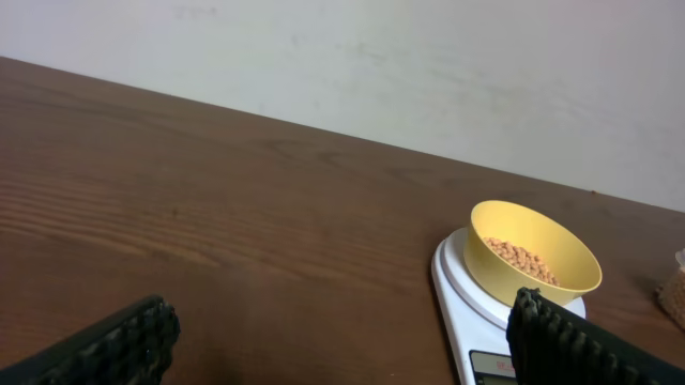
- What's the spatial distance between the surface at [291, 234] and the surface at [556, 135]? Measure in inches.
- 21.7 in
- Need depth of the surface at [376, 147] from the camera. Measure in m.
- 0.611 m
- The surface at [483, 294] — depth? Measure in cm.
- 30.6 cm
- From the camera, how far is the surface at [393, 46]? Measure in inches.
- 21.5 in
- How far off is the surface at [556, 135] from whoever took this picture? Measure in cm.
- 64.4 cm
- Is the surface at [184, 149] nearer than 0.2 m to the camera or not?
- no
